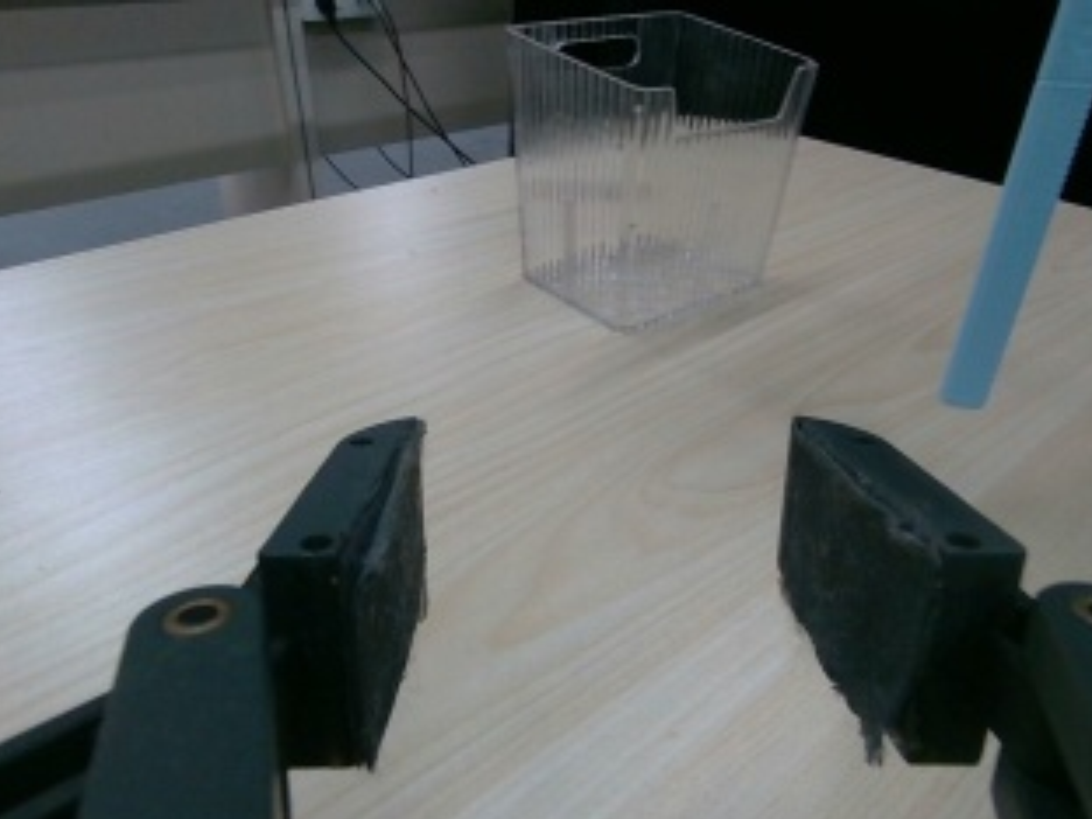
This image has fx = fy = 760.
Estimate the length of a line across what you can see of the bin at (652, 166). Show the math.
Actual size ≈ 12.5 cm
Edges: (517, 178), (790, 165)
Size in pixels = √((790 − 517)² + (178 − 165)²) = 273 px
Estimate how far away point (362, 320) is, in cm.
34.9
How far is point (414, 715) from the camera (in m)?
0.183
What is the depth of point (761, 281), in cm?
38.6
